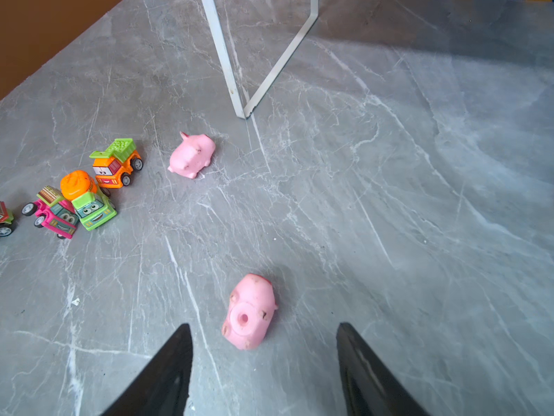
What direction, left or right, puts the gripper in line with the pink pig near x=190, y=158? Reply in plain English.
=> Relative to the end effector, the pink pig near x=190, y=158 falls on the left.
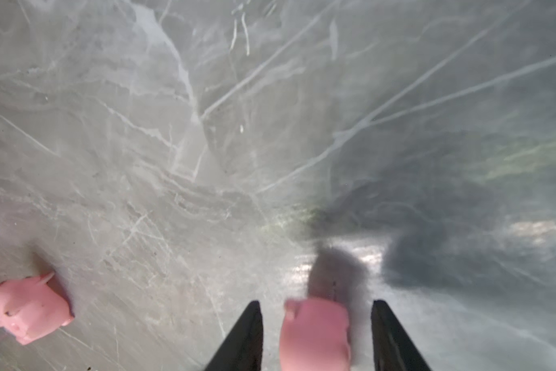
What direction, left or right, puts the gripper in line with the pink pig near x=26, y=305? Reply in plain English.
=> Relative to the end effector, the pink pig near x=26, y=305 falls on the left.
